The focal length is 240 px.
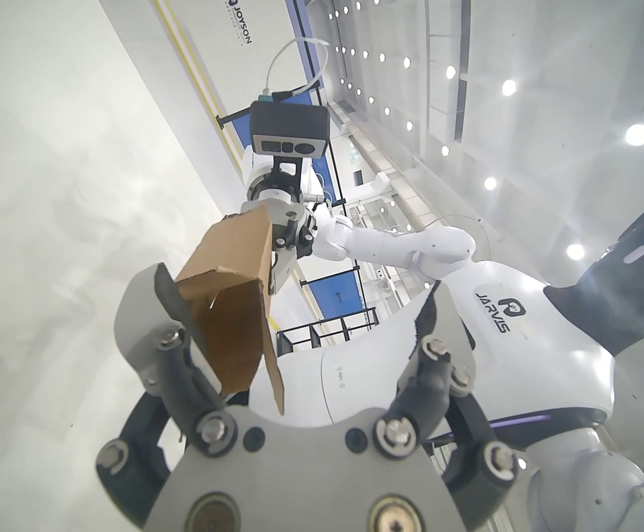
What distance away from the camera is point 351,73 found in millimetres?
6074

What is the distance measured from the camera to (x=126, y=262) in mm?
334

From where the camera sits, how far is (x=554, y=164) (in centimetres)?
287.8

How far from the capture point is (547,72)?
253.7 centimetres

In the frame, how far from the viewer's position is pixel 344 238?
547 millimetres

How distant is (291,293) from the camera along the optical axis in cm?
380.1

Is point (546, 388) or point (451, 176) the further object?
point (451, 176)

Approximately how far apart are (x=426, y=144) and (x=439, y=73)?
4.116 ft

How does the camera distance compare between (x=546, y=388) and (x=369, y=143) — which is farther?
(x=369, y=143)

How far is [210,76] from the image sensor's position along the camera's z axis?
2370mm

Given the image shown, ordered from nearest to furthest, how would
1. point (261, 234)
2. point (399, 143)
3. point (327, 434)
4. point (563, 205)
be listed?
point (327, 434)
point (261, 234)
point (563, 205)
point (399, 143)

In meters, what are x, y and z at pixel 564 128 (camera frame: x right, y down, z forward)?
(3.107, -1.714, 2.613)

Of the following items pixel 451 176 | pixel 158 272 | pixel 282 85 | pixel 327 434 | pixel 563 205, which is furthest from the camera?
pixel 451 176

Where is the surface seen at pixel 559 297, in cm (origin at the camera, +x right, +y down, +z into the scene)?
(39.3, 4.2, 35.1)

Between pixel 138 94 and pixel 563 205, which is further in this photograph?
pixel 563 205

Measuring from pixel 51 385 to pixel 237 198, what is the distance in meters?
2.676

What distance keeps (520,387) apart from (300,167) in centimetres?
39.4

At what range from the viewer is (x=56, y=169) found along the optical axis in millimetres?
260

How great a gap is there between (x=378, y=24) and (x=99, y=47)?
22.143 ft

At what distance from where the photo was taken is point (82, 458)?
0.208 metres

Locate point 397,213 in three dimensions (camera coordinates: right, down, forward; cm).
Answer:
(223.8, -142.4, 598.9)

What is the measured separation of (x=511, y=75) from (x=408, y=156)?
283.8cm

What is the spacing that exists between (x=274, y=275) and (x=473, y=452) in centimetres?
16.8
